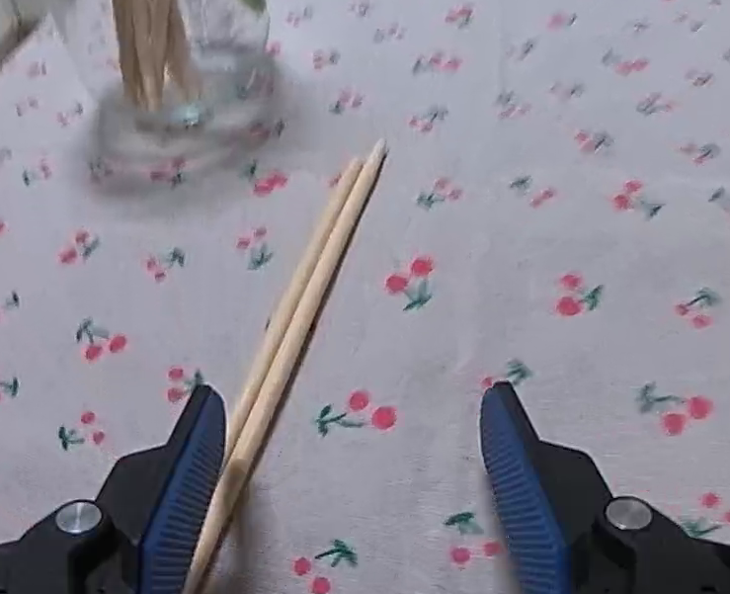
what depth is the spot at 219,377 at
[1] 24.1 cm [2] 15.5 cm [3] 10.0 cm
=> [2] 15.5 cm
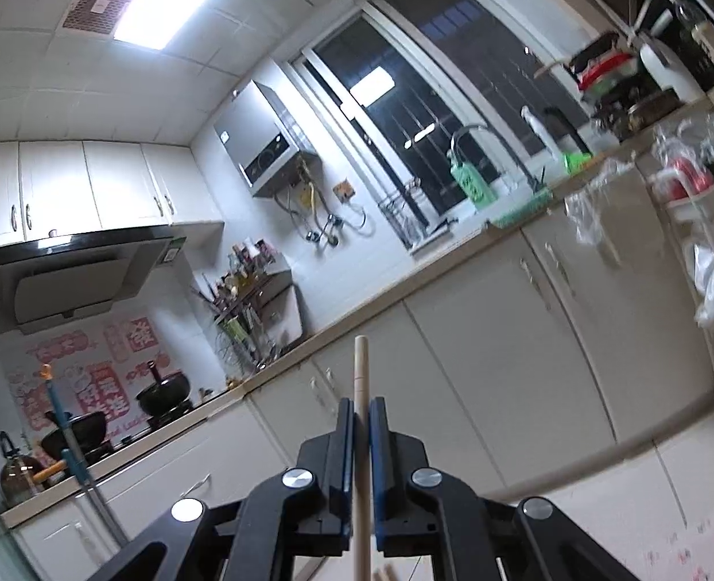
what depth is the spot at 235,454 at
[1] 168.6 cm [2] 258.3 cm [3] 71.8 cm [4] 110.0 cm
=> [4] 110.0 cm
